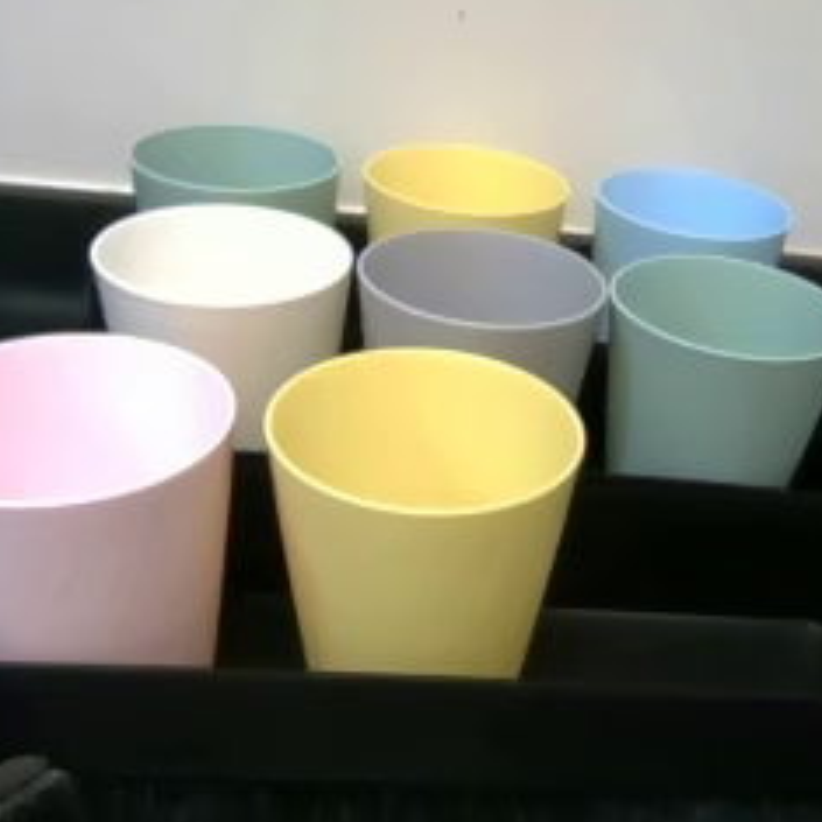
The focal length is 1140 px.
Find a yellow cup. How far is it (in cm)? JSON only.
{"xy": [424, 442], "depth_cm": 32.0}
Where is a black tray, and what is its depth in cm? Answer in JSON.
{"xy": [750, 662], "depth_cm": 35.8}
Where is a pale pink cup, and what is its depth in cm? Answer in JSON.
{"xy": [61, 435], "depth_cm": 29.1}
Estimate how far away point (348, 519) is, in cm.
25.3
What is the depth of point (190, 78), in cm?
49.6
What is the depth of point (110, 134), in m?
0.51
